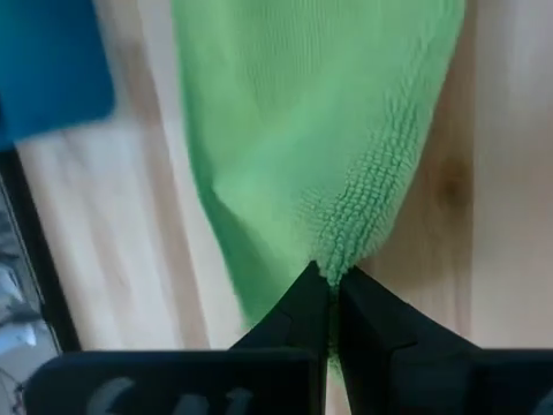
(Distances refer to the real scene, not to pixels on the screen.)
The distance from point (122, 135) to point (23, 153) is 17.1 centimetres.
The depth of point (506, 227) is 13.5 centimetres.
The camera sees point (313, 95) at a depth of 15.5 centimetres.
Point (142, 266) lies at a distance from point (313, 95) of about 20.8 centimetres.
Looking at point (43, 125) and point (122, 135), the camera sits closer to point (43, 125).
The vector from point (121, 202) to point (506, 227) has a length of 25.4 centimetres.
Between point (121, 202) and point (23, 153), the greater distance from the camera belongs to point (23, 153).
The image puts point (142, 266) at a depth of 29.7 centimetres.
